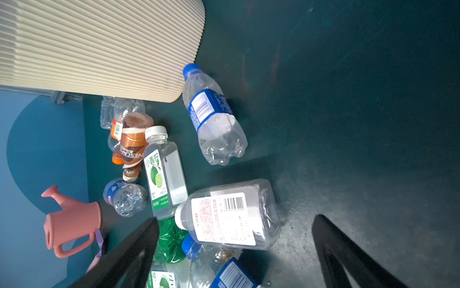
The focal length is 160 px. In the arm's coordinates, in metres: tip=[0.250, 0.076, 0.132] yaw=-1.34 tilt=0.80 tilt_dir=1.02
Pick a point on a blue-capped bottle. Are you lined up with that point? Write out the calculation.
Blue-capped bottle: pixel (222, 141)
Spot straight below the gripper: (289, 182)
Offset right in the image ≈ -0.060 m
Offset up in the image ≈ 0.048 m
Image right, in the arm's axes = (cos(yaw), sin(yaw)) = (cos(-1.34), sin(-1.34)) = (0.229, -0.973)
Image up, in the arm's axes = (-sin(yaw), cos(yaw)) = (0.973, 0.229)
Move = offset right · image right + offset up · image up = -0.060 · (0.229, -0.973) + 0.048 · (0.973, 0.229) = (0.033, 0.069) m
New position = tip + move = (0.250, 0.076) + (0.033, 0.069) = (0.283, 0.145) m
Length of the move = √(0.033² + 0.069²) = 0.076 m
Lined up (within 0.02 m)? 0.076 ≥ 0.02, so no
